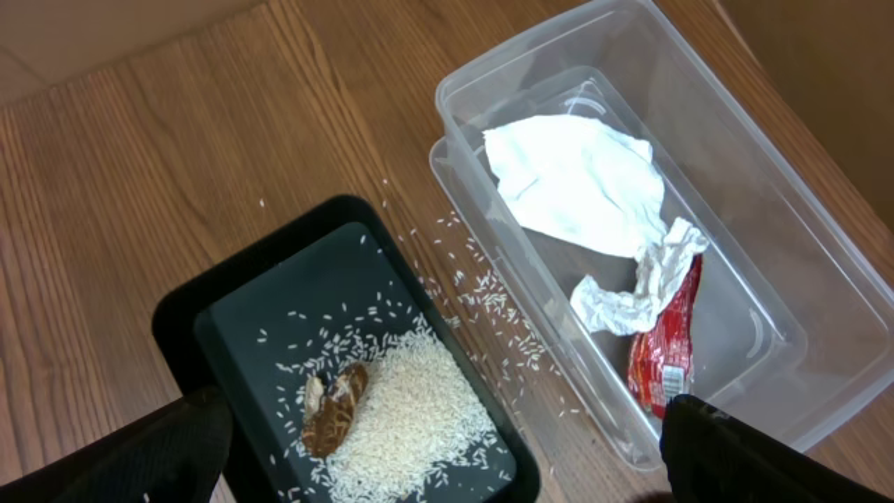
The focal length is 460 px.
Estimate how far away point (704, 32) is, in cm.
46.5
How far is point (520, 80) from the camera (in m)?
0.379
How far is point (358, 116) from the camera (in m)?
0.425
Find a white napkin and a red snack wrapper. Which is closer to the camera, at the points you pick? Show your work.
White napkin: at (581, 183), depth: about 38.9 cm
Red snack wrapper: at (660, 370), depth: about 34.3 cm
Comparison: 34.3 < 38.9
Closer: red snack wrapper
